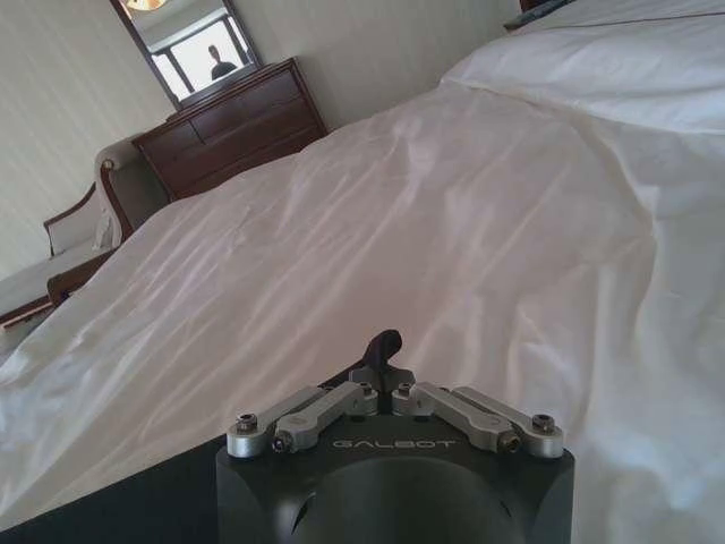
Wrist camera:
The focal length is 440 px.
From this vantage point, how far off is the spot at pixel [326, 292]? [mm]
Estimated at 544 millimetres.
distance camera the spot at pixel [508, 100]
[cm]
Maybe 90.6 centimetres.
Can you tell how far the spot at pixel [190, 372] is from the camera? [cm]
Its depth is about 52.4 centimetres.
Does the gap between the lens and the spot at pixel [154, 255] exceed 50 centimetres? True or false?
True.
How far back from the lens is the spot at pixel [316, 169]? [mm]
That's 1054 millimetres.
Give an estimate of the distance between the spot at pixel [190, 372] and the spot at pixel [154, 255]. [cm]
It's about 64.6 centimetres.
